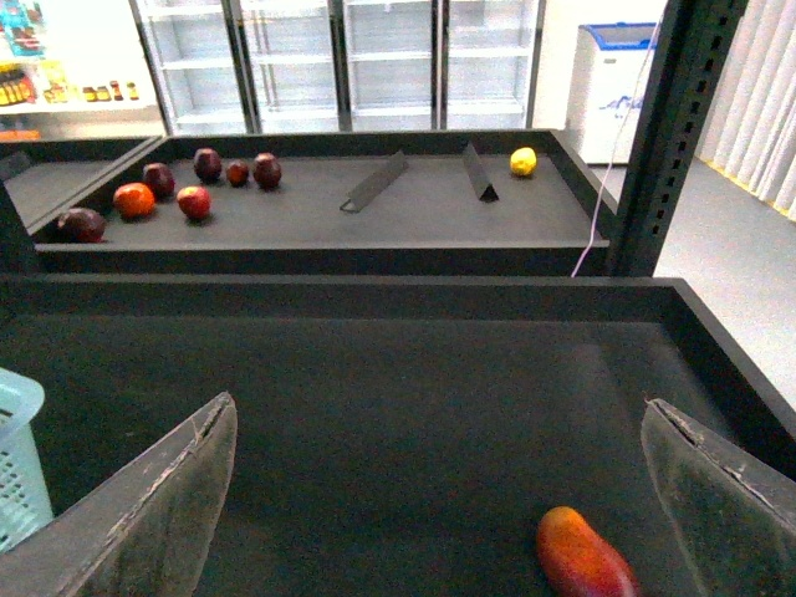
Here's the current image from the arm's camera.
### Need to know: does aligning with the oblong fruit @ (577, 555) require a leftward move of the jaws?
Nope

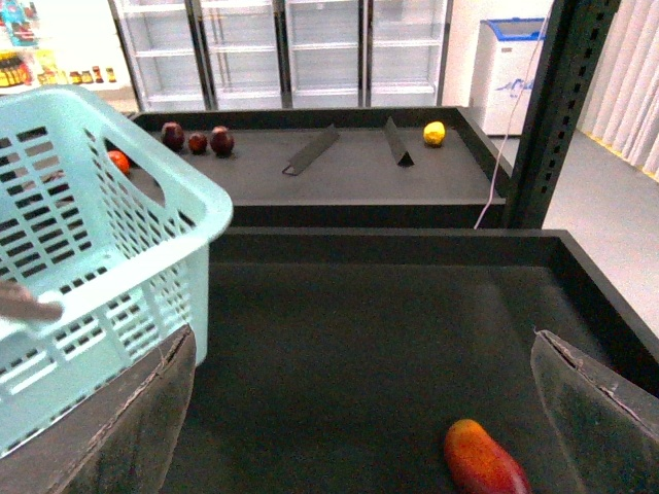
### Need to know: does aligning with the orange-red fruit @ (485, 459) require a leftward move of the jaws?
Nope

